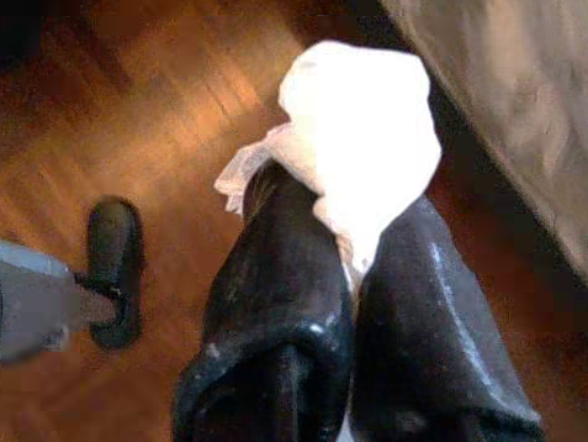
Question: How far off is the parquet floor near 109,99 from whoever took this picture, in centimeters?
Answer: Approximately 67.0 centimeters.

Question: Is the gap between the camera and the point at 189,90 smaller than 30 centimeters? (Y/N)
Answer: N.

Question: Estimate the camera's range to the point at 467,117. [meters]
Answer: Approximately 0.472 meters.

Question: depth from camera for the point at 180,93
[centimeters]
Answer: Approximately 66.9 centimeters.

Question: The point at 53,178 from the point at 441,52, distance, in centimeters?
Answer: Approximately 51.9 centimeters.

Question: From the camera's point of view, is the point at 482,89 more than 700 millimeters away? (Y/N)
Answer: N.

